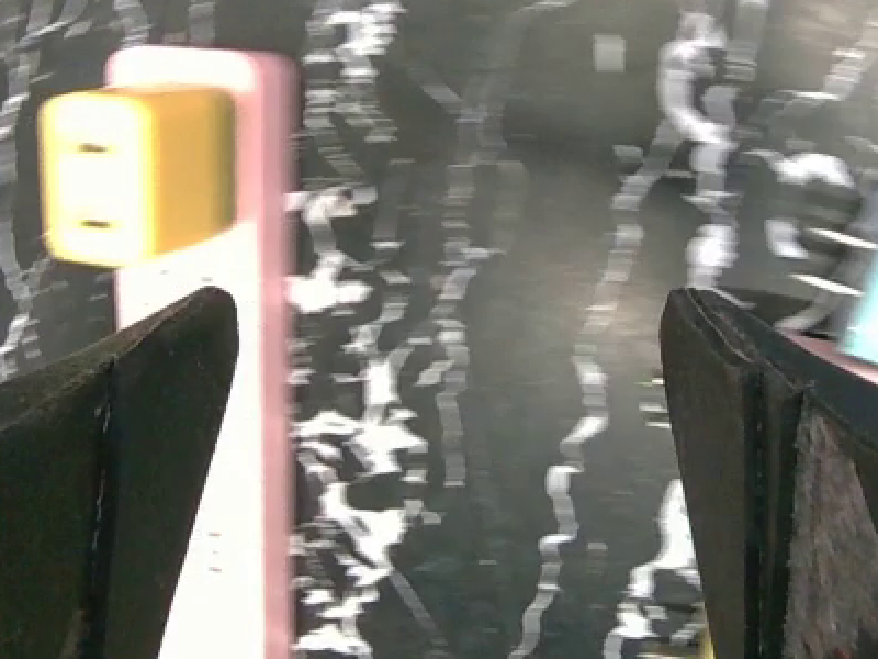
If you counted objects on each side of the photo's vertical midline, which side's count, left or right, would include the yellow plug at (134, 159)?
left

Which vertical edge of the picture, right or left, is nearest to the yellow plug?
left

